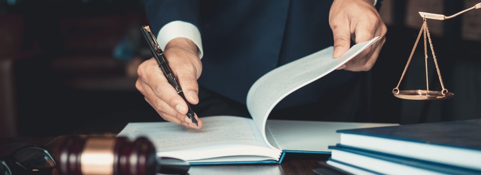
In terms of distance to the camera, between the curled page at (293, 81) and the white shirt cuff at (180, 32) the larger belongs to the white shirt cuff.
The camera is separated from the black pen by 106.8 cm.
The scale pan lies at roughly 100.7 cm from the camera.
Judging by eye, the open book at (258, 127) is 104.1 cm from the camera.
For the book page at (204, 139) versus point (154, 2), the deeper object is point (154, 2).
